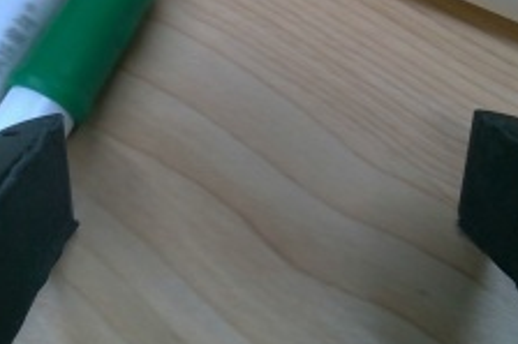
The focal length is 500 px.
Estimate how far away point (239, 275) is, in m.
0.096
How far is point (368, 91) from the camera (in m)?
0.115
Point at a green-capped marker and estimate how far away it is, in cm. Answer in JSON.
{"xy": [86, 35], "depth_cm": 10.9}
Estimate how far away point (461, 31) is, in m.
0.123
